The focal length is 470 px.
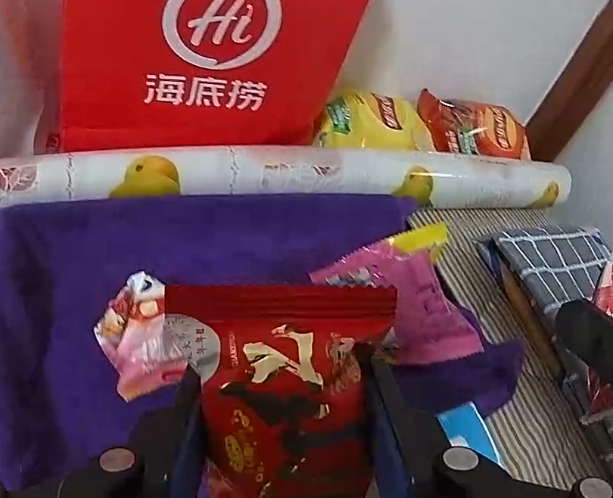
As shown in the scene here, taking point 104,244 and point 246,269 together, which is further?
point 246,269

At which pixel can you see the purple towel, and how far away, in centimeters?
[45,334], 25.8 centimeters

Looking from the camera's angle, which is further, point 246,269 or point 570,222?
point 570,222

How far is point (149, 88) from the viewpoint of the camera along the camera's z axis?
32.5cm

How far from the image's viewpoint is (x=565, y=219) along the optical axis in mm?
701

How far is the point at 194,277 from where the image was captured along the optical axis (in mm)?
331

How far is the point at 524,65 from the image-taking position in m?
0.594

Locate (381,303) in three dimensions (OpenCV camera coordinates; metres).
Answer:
(0.017, 0.012, 0.104)

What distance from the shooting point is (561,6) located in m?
0.515

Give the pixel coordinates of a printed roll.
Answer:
(174,182)

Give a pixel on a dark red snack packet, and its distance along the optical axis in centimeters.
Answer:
(287, 409), 9.2 centimeters

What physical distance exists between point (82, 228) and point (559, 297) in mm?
423

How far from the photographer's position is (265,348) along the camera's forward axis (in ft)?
0.317

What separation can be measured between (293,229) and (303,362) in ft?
0.940

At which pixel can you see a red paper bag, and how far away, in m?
[212,8], 0.286 m

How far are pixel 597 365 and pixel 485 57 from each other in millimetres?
541

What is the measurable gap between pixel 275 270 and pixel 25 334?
19.1cm

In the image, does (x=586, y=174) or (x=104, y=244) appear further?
(x=586, y=174)

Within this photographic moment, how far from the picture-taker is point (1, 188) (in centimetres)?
26.6

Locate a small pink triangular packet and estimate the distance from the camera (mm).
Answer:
[136, 341], 231 mm

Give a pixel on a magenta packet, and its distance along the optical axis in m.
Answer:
[416,303], 0.309 m

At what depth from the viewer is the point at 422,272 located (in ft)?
1.025

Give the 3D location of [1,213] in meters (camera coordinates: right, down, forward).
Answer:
(-0.206, -0.025, 0.266)
